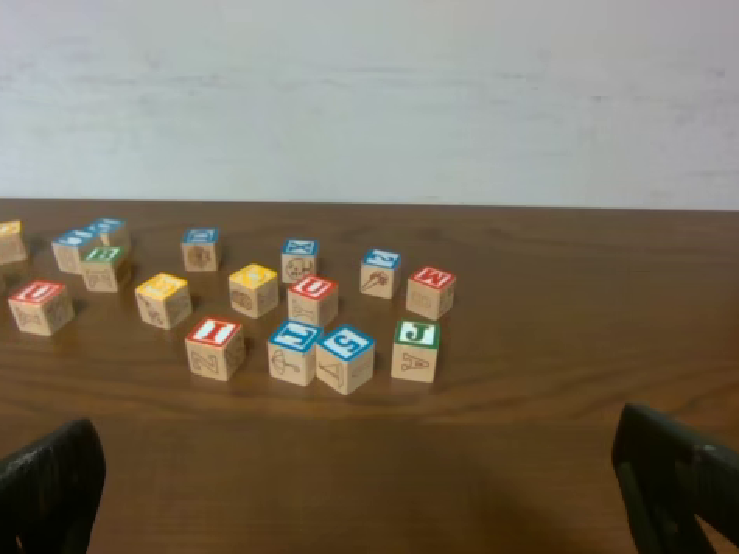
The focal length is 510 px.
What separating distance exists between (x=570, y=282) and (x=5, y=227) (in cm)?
53.5

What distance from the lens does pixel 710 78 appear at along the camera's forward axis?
56.2cm

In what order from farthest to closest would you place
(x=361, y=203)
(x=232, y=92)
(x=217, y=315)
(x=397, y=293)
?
(x=361, y=203) > (x=232, y=92) > (x=397, y=293) > (x=217, y=315)

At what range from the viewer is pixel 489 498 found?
0.276m

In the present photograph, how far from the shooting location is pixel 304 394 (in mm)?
336

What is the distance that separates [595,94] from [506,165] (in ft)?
0.390

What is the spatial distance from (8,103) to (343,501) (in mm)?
577

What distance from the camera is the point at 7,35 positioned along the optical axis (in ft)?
1.680

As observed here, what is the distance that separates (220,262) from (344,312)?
0.139 m

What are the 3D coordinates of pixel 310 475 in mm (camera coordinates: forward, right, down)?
(282, -34, 111)

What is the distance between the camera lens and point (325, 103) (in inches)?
22.04

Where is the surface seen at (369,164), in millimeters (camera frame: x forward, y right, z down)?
(597, -1, -133)

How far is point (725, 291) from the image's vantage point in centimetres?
47.1

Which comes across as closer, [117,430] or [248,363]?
[117,430]

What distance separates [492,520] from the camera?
0.869 ft

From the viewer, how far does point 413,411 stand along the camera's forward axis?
12.92 inches

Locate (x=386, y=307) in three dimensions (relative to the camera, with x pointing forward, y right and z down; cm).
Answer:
(43.0, 1.4, 2.6)

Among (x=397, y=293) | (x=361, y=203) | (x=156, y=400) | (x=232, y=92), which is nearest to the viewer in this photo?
(x=156, y=400)

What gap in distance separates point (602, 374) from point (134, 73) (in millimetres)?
541

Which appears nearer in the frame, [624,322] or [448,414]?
[448,414]

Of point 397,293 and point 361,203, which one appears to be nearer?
point 397,293

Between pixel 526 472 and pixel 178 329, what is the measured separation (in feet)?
0.882

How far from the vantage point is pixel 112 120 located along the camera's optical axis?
56.1cm
